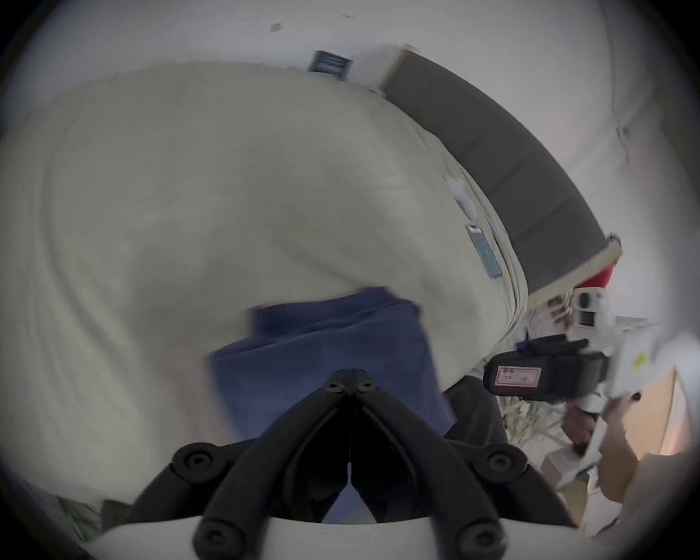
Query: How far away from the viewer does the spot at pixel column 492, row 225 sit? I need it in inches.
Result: Roughly 20.6 in
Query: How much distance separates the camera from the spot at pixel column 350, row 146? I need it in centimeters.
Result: Roughly 37.4 cm
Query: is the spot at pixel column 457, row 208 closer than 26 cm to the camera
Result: Nope
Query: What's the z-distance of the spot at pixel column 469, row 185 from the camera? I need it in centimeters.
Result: Roughly 56.9 cm
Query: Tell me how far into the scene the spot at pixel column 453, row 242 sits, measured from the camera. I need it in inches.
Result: Roughly 16.3 in
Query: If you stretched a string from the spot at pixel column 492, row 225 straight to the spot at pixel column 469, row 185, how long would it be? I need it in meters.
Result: Roughly 0.147 m
